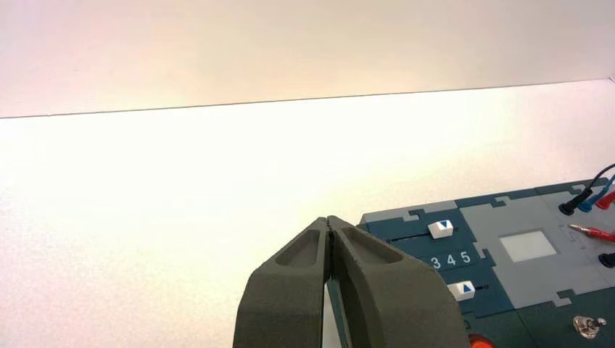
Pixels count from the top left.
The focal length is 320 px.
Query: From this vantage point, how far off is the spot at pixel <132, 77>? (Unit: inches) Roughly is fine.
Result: 17 in
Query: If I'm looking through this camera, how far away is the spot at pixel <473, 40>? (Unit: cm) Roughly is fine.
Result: 50 cm
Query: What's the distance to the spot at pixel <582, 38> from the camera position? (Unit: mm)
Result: 542 mm
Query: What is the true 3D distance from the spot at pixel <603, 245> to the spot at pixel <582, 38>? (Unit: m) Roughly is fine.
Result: 0.43 m
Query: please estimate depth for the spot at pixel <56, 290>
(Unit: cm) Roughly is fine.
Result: 32 cm
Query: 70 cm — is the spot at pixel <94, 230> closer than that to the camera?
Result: yes
